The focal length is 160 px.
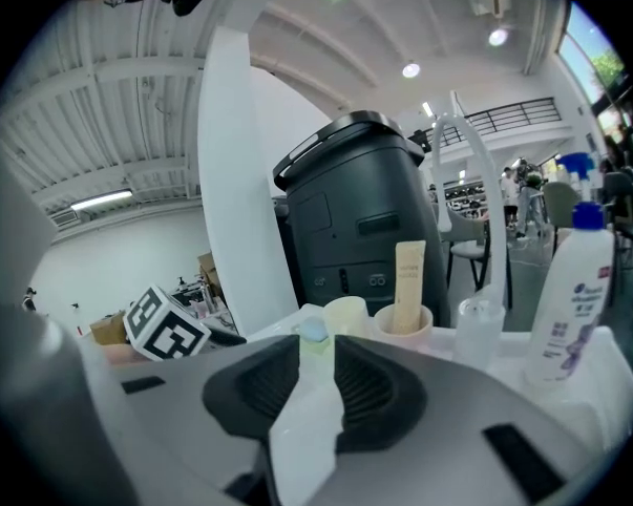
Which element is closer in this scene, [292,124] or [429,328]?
[429,328]

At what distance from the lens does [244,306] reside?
1.646ft

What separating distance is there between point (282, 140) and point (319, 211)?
5.442ft

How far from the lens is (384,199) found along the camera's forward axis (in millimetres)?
400

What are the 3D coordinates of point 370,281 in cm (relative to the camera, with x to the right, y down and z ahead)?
(16.2, 8.7, 46.1)

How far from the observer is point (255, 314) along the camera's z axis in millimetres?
525

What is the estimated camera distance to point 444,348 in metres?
0.178

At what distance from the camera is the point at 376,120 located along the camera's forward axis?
13.31 inches

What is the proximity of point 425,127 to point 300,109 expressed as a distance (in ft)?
14.881

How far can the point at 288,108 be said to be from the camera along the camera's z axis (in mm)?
1745

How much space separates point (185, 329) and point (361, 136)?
1.867 ft

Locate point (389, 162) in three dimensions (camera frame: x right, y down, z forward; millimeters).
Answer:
(203, -253, 383)

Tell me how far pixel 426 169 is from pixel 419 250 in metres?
5.636

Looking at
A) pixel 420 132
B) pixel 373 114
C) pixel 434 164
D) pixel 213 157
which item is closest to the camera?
pixel 434 164

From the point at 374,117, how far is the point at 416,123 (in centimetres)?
589.1

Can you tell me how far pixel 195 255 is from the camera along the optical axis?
301.7 cm

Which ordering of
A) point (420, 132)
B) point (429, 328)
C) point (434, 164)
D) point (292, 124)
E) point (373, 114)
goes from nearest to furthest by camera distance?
point (429, 328) < point (434, 164) < point (373, 114) < point (292, 124) < point (420, 132)

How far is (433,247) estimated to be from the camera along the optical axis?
39.2cm

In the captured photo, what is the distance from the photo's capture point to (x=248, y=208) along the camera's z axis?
0.542 m

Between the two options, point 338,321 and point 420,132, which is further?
point 420,132

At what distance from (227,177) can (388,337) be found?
25.31 inches

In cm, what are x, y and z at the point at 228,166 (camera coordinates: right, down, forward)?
(-32.4, -31.8, 49.8)

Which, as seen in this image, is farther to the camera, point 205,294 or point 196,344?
point 205,294
